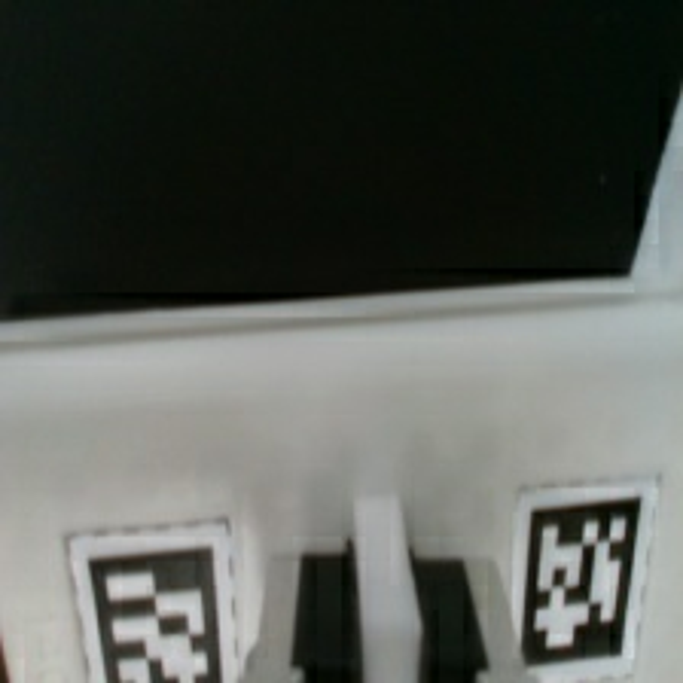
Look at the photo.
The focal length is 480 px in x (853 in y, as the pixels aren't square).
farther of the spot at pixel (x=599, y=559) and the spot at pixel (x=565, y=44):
spot at pixel (x=599, y=559)
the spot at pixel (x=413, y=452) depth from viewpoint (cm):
10.7
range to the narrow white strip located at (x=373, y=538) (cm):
10.3
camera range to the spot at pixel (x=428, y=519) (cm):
11.0
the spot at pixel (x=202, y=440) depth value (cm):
10.2
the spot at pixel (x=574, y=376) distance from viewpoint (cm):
10.5
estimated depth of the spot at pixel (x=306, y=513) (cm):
10.8
